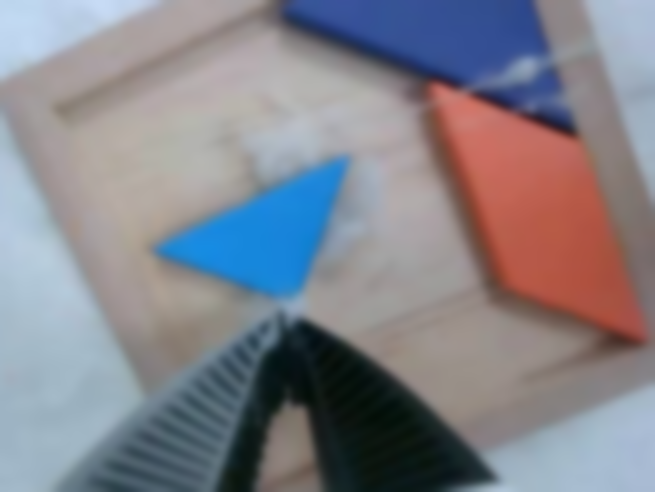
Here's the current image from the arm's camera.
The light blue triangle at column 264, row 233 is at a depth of 12.5 cm.
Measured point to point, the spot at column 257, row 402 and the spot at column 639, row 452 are 9.7 cm apart.
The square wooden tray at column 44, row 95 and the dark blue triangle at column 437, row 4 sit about 8.5 cm from each other.
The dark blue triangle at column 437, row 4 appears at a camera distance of 11.4 cm.
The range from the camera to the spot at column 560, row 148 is 11.7 cm.
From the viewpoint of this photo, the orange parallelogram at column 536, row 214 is 12.0 cm away.
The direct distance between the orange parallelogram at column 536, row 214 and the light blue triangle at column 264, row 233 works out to 5.9 cm.
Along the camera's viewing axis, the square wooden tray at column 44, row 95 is 11.8 cm out.
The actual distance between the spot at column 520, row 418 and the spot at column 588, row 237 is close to 4.6 cm.
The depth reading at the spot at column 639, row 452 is 13.7 cm.
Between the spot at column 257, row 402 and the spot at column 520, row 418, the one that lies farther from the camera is the spot at column 520, row 418.
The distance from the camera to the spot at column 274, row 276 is 12.7 cm.
